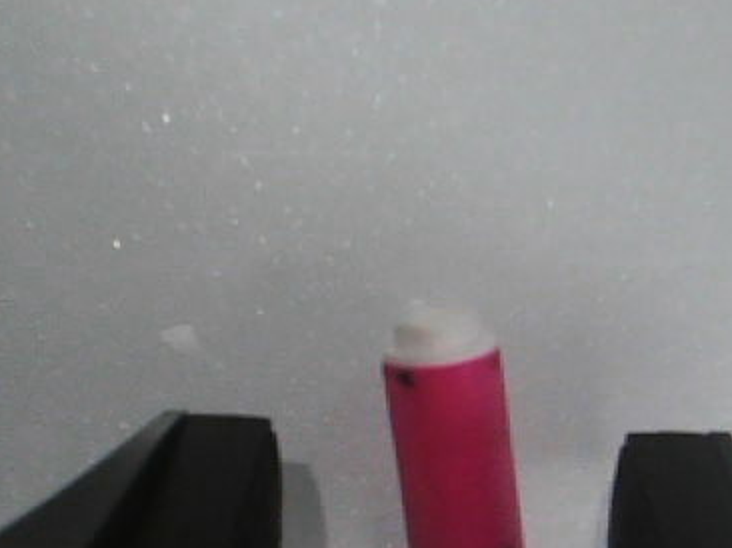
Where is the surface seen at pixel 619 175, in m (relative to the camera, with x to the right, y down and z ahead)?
(0.037, -0.014, 0.140)

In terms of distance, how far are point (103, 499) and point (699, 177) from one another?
0.092 metres

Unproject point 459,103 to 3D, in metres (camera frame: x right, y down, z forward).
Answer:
(0.013, -0.024, 0.139)

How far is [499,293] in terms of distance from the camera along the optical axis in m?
0.140

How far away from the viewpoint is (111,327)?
0.142 meters

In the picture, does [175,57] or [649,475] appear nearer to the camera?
[649,475]

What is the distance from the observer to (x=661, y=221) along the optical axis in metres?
0.140

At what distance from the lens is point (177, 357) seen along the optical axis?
142mm

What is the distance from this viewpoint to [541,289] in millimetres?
140

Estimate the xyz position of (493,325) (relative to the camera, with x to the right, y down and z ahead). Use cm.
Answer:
(1.8, 0.7, 14.1)

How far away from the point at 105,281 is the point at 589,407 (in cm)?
7.1

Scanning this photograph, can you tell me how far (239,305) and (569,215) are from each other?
0.049 metres

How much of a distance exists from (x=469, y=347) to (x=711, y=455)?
0.039 m

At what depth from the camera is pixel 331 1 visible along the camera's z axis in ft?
0.457

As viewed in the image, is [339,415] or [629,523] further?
[339,415]

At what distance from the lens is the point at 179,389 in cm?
14.2

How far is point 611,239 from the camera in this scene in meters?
0.140

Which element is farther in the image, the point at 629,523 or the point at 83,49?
the point at 83,49

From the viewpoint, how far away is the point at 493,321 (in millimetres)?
141

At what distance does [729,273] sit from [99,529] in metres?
0.094

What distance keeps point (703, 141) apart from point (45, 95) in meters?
0.093
